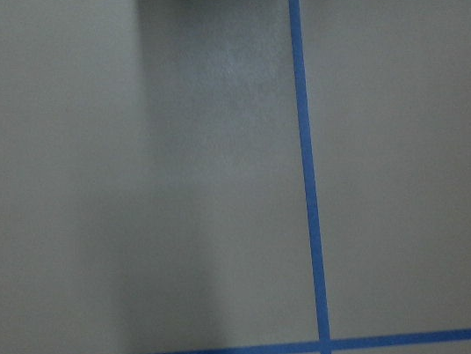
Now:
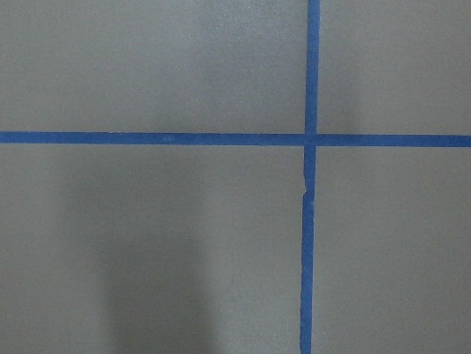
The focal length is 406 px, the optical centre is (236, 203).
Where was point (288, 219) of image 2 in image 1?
out of view
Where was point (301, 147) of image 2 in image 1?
[318, 353]
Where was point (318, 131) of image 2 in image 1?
[332, 337]
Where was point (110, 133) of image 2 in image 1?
out of view
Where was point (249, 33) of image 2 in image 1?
[258, 252]
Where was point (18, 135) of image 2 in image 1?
out of view
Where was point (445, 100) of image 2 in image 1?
[445, 298]
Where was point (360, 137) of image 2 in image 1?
[372, 340]
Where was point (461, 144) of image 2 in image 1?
[467, 338]
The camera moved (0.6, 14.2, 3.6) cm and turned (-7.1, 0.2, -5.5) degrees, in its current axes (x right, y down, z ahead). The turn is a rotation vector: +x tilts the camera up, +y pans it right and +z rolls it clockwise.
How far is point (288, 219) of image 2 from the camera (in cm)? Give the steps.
Match in image 1: out of view, so can't triangulate
Estimated depth: about 34.6 cm
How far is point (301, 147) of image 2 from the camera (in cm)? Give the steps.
Match in image 1: (318, 353)
Lens distortion: small
Without the rotation = (318, 353) rotated by (7.1, -0.2, 5.5) degrees = (302, 305)
Parallax in y = 305 - 147 = 158 px
Pixels from centre = 305 - 203 = 102 px
Depth = (focal length * move down - pixels from centre * move ahead) / parallax = (406 * 14.2 - 102 * 3.6) / 158 = (5765.2 - 367.2) / 158 = 5398 / 158 = 34.2 cm
